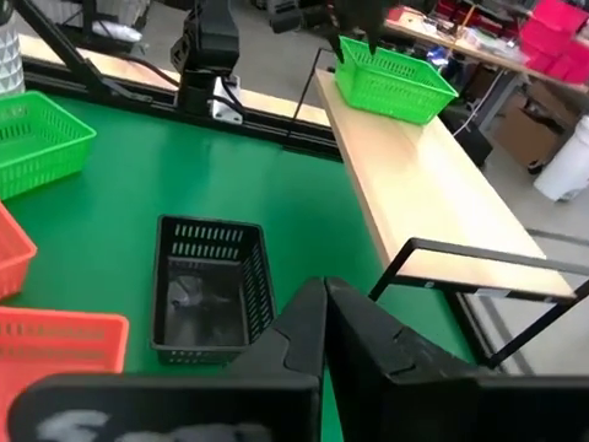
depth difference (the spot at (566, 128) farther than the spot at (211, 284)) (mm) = 2865
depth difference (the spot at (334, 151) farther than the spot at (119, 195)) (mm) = 246
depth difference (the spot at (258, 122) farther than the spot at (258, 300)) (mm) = 316
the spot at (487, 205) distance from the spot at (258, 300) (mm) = 267
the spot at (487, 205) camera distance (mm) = 437
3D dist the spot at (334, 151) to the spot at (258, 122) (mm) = 145
